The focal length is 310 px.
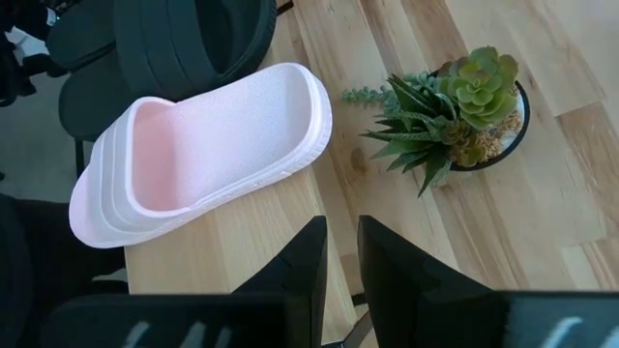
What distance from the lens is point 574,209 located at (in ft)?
0.951

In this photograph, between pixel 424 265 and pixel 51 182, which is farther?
pixel 51 182

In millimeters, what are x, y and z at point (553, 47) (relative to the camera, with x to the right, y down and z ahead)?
(246, -130, 320)

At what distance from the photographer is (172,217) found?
0.753 ft

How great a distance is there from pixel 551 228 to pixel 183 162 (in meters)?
0.337

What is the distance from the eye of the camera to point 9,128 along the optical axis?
2.309m

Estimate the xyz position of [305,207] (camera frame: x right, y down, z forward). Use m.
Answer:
(-0.007, 0.025, 0.233)

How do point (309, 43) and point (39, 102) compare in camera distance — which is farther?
point (39, 102)

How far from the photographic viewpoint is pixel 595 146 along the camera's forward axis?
0.292 metres

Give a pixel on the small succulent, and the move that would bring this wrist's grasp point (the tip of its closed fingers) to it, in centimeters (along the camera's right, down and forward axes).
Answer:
[464,110], offset (11.7, -7.3, 15.7)

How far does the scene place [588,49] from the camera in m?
0.308

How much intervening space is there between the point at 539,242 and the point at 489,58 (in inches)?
7.02

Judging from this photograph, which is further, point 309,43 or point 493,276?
point 309,43

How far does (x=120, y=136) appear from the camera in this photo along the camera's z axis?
227mm

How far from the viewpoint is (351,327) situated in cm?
20.4

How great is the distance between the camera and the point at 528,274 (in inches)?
11.57

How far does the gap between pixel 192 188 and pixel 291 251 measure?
189 millimetres

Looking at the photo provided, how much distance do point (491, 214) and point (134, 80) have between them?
34.5cm
